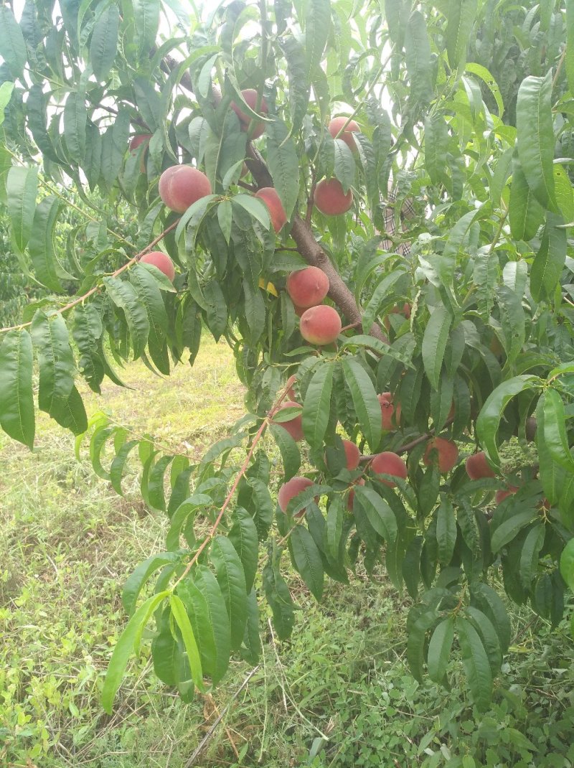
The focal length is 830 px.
- In the real world, how wide is the green leaf @ (537, 136)? I need it in cm.
- 3.9cm or so.
- To pick up the ripe peach @ (183, 186), how wide is it across? I need it in cm.
- About 7.2cm, judging by the image.
- The green leaf @ (537, 136) or the ripe peach @ (183, 186): which one is nearer the camera?
- The green leaf is closer.
